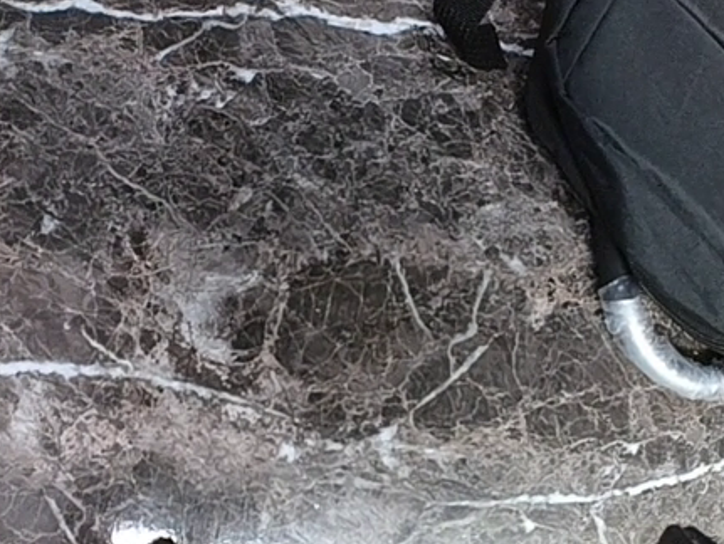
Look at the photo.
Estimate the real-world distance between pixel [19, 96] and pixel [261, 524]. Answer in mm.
~213 millimetres
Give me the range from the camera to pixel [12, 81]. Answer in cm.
~21.5 centimetres
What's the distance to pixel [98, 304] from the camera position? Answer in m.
~0.220 metres
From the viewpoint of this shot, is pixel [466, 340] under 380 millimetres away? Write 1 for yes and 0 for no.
1
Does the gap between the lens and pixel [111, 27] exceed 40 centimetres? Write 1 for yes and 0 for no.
0
